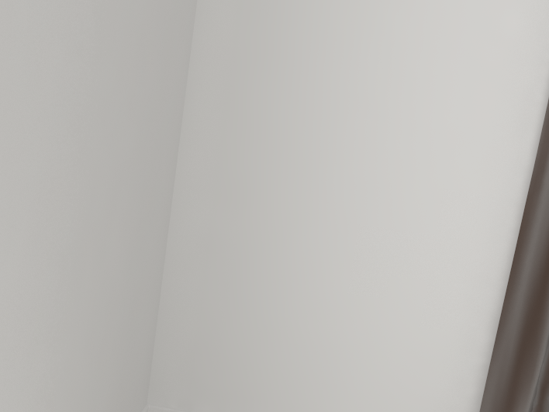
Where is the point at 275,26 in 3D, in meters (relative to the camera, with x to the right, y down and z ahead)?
(0.00, -0.50, 1.93)

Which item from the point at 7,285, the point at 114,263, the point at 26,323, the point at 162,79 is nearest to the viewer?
the point at 7,285

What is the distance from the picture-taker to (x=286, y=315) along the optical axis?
2.01m

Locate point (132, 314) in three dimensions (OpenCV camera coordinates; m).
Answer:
(-0.36, 0.27, 1.73)

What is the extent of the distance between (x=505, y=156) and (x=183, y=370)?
1.11m

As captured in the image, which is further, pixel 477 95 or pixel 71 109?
pixel 477 95

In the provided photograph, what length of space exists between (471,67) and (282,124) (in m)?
0.54

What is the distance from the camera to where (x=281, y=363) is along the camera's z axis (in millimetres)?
2026

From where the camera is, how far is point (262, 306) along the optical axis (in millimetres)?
2013

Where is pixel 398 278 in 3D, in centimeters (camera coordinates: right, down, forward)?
(35, 21, 198)

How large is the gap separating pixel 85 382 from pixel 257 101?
924 mm

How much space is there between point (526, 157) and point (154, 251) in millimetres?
1049

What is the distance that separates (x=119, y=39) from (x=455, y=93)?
101 cm

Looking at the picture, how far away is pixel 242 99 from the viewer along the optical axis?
6.42 feet

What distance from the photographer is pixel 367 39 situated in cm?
192

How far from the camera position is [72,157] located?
1.14 meters

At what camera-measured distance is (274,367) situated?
203cm

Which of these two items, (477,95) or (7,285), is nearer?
(7,285)

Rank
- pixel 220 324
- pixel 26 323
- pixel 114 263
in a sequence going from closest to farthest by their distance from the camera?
pixel 26 323
pixel 114 263
pixel 220 324

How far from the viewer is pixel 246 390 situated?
204cm

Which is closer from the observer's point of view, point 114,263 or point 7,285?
point 7,285

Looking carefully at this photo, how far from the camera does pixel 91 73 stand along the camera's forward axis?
3.85 ft

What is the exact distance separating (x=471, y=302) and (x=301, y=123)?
694 mm
